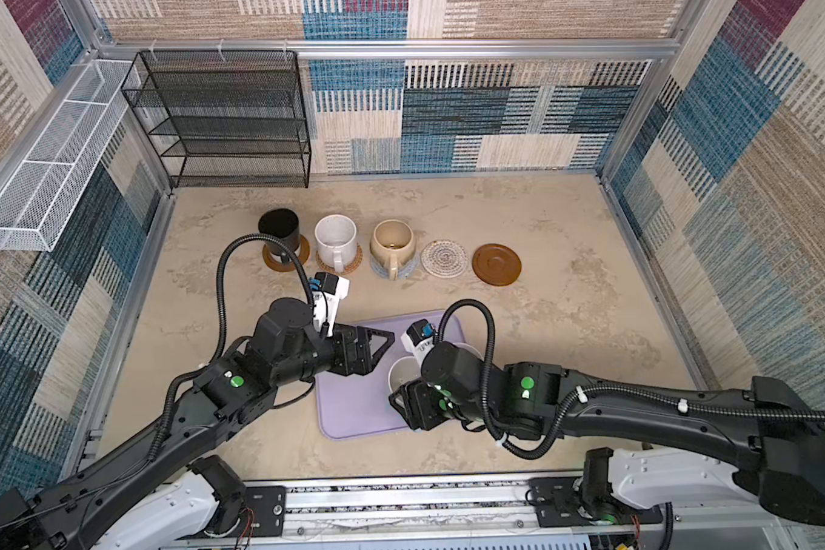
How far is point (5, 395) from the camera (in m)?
0.720
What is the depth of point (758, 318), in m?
0.791
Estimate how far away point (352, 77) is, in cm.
103.9
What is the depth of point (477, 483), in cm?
78.9
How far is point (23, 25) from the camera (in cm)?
76.4
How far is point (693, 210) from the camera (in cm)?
94.0
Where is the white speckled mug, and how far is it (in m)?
(335, 236), 1.039 m
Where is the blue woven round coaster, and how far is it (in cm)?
(404, 271), 103.6 cm
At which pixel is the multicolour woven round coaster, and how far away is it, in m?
(442, 258), 1.055 m
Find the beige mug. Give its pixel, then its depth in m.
(393, 240), 1.036 m
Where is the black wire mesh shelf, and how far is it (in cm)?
(210, 117), 111.4 cm
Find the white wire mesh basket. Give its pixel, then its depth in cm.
(30, 210), 71.4 cm
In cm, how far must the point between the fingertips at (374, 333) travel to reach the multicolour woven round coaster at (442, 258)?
35.6
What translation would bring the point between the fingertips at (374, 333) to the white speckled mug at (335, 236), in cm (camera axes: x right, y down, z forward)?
-8.6, -15.0, 28.8
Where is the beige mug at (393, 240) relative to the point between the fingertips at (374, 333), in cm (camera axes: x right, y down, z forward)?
4.4, -14.1, 28.5
